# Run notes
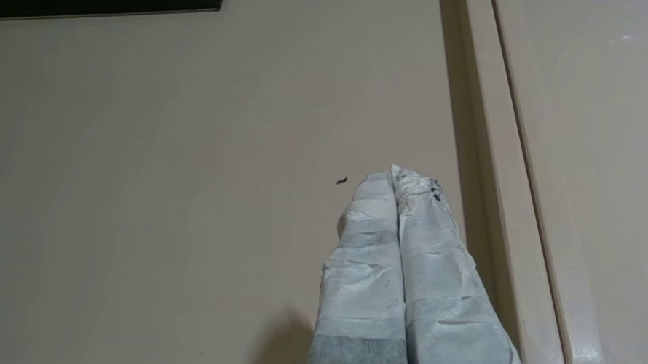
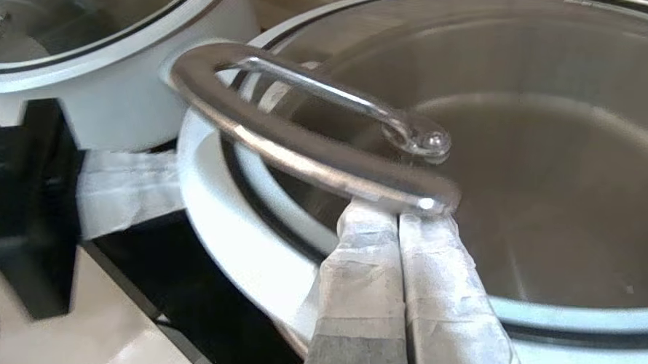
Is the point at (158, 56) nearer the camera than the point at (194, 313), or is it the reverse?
point at (194, 313)
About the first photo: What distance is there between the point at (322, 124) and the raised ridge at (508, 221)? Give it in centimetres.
12.2
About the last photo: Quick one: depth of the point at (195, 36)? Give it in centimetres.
46.1
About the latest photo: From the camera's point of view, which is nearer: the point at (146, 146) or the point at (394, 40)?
point at (394, 40)
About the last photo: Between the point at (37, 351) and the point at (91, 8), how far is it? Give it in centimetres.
42.7
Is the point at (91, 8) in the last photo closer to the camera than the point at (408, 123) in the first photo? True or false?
False
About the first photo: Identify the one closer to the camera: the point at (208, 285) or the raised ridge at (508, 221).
raised ridge at (508, 221)
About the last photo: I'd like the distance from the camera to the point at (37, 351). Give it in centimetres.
37.4
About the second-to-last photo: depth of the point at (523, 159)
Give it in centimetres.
21.6
